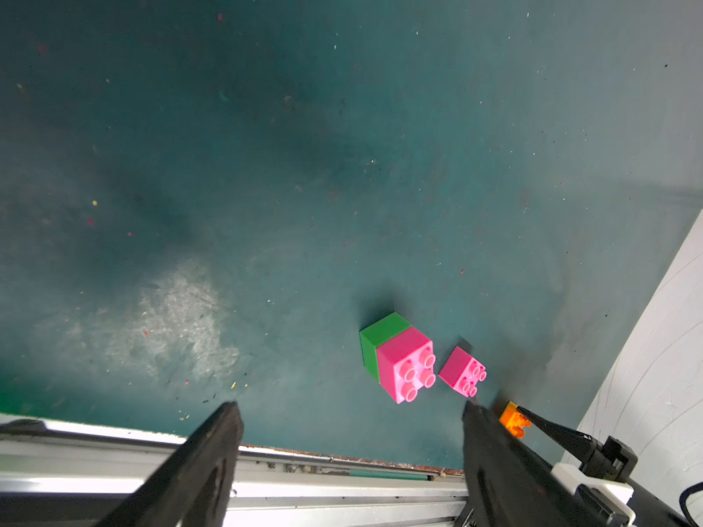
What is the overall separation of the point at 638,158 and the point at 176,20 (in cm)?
51.9

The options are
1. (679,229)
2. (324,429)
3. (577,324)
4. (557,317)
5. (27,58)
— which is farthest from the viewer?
(679,229)

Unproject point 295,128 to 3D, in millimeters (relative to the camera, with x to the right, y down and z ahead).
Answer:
(-27, -62, 143)

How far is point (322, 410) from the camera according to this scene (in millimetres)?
211

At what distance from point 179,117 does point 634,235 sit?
615mm

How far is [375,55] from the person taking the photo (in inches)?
5.99

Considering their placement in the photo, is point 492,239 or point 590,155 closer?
point 492,239

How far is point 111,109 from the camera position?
10.7 centimetres

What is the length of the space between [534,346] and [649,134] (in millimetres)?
297

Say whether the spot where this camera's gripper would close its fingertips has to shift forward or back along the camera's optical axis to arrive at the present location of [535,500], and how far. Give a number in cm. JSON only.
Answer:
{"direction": "back", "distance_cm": 3.6}

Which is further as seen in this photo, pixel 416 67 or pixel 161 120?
pixel 416 67

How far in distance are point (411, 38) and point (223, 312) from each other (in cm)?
17.1

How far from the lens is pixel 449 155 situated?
0.658ft

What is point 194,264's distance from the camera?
0.138m

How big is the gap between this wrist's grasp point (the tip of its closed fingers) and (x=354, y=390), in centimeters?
13.2

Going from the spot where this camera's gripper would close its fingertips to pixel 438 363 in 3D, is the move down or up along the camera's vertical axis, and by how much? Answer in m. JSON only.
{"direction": "down", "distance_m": 0.038}

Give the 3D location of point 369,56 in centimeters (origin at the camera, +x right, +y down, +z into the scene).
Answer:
(1.0, -10.1, 15.1)

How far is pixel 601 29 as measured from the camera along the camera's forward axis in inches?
9.88

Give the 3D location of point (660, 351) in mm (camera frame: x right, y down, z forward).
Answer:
(656, 175, 621)

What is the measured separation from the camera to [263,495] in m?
0.207

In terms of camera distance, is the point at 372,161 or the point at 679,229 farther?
the point at 679,229

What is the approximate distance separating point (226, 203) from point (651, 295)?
2.833 feet

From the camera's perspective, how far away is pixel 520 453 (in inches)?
2.81

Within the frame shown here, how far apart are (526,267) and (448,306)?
0.117 meters

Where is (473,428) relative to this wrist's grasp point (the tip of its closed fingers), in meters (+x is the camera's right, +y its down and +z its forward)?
(0.035, -0.002, -0.009)

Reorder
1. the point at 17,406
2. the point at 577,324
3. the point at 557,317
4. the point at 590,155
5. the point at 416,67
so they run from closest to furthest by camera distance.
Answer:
the point at 17,406 → the point at 416,67 → the point at 590,155 → the point at 557,317 → the point at 577,324

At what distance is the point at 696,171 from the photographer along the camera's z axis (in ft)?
1.765
